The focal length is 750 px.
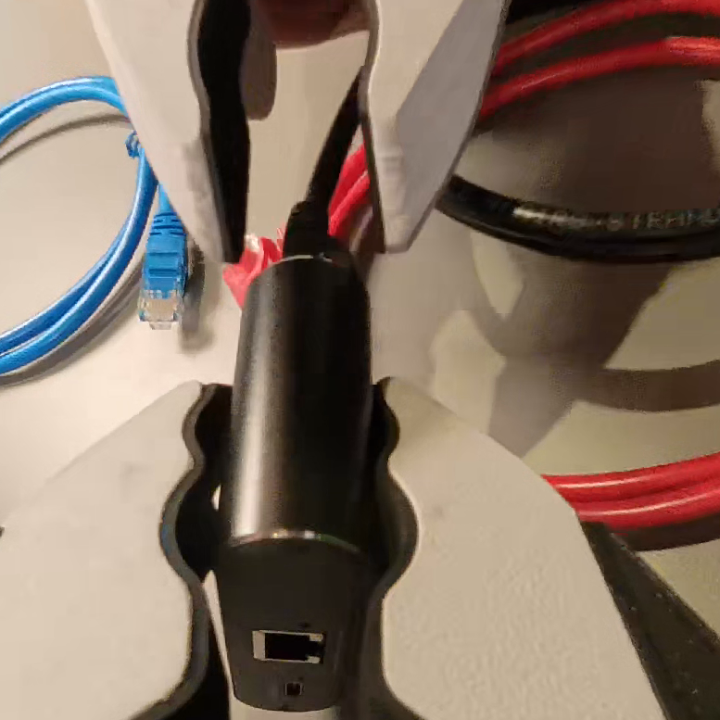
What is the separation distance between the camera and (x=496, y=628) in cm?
7.8

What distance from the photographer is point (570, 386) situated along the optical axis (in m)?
0.173

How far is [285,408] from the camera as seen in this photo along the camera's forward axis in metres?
0.103

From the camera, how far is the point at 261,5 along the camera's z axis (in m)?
0.167

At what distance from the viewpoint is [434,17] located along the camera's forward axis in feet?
0.394

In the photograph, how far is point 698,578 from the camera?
0.470 ft

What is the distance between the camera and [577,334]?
180mm

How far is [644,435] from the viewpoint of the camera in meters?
0.162

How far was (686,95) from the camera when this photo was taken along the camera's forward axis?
8.05 inches
